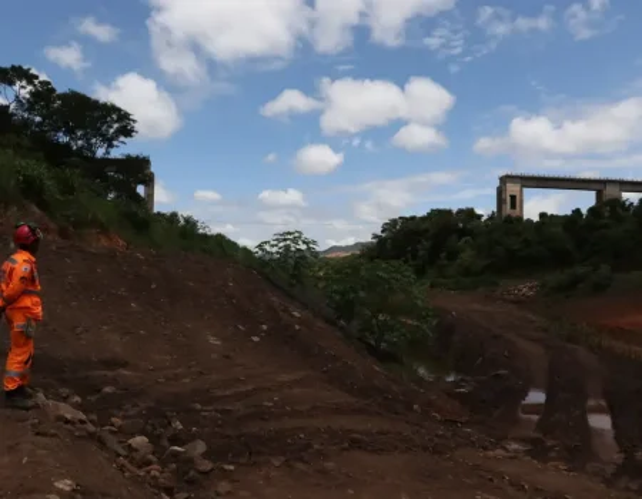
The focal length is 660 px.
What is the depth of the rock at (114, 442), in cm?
491.2
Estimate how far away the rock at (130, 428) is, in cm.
559.0
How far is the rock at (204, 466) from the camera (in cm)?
523.8
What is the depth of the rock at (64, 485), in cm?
361.7
